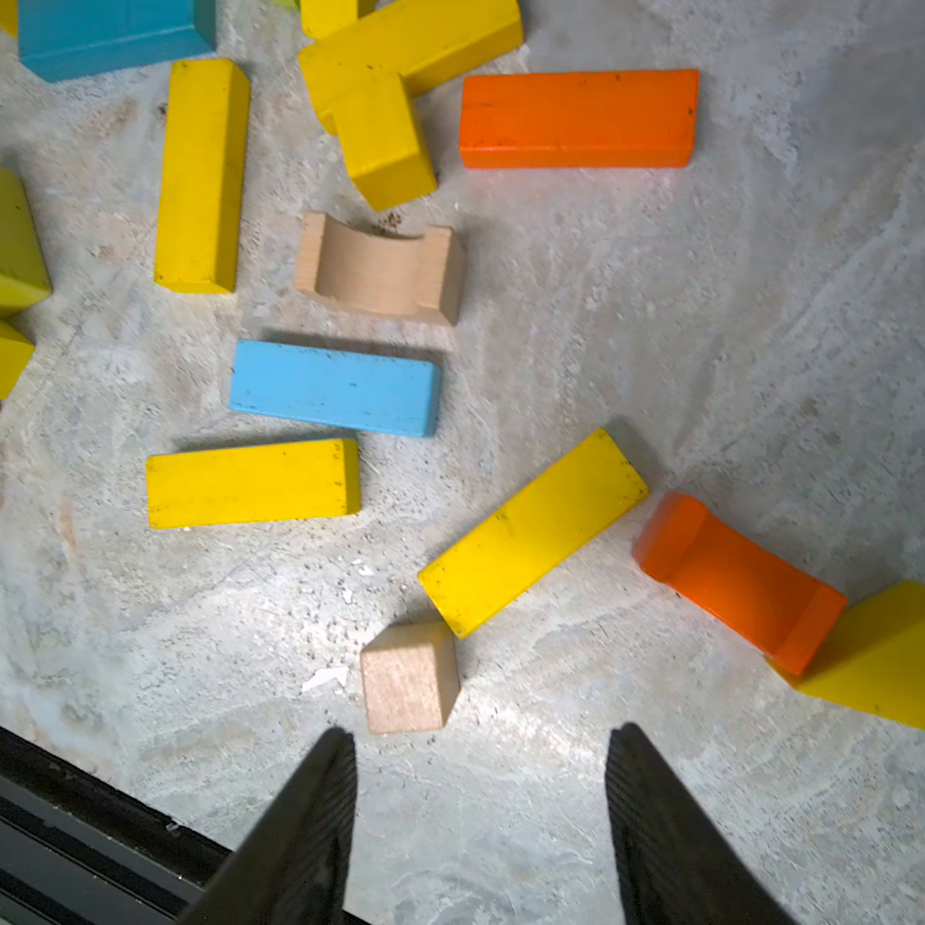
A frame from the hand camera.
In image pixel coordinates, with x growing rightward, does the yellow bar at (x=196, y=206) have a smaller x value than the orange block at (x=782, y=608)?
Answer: yes
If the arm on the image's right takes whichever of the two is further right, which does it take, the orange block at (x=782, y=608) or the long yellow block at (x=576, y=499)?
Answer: the orange block
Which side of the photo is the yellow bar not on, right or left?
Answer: right
